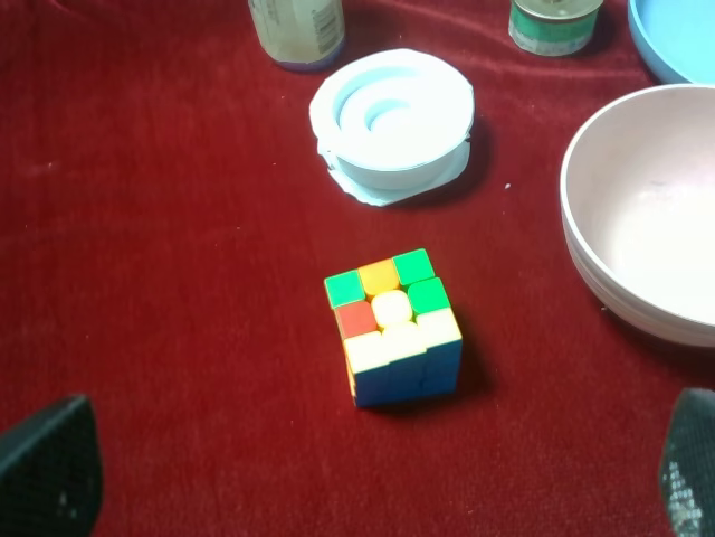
Question: Estimate the small multicoloured puzzle cube at (x=398, y=329)'s real width, not how big it looks in the image.
Answer: 54 mm.

